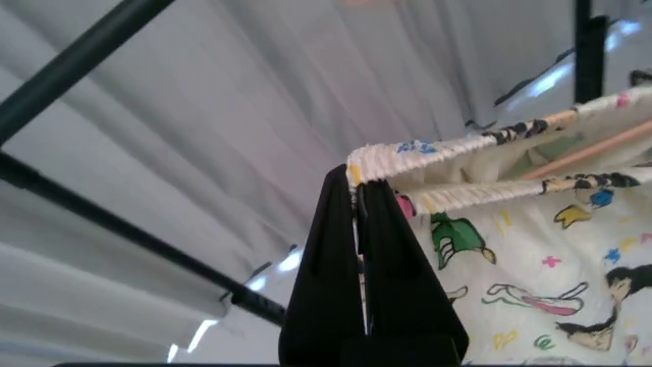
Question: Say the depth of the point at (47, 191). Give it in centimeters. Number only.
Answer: 55

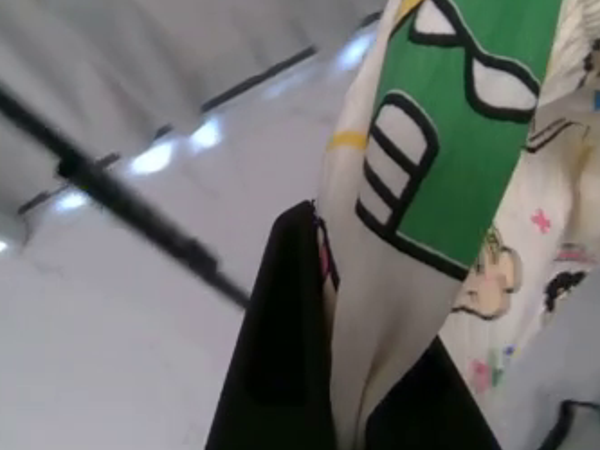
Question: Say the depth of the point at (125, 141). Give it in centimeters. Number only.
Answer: 140

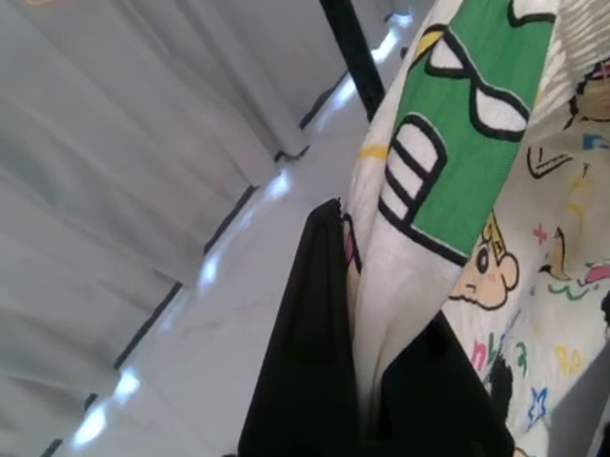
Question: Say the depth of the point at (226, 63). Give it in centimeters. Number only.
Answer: 126

